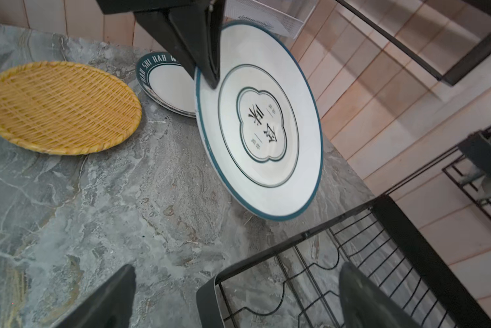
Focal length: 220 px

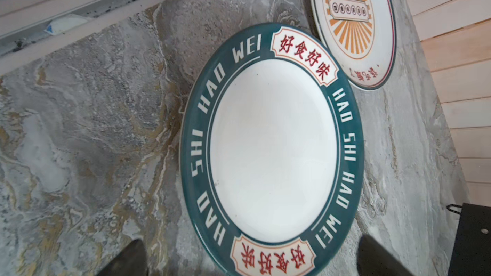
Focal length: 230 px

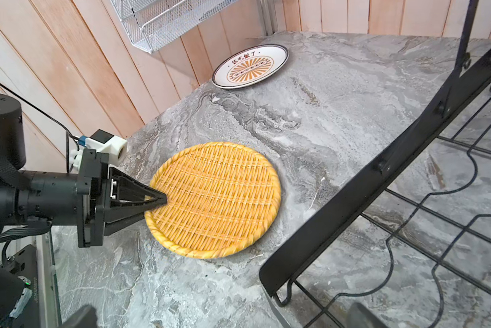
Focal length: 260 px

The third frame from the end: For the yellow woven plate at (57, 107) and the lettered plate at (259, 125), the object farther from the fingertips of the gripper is the yellow woven plate.
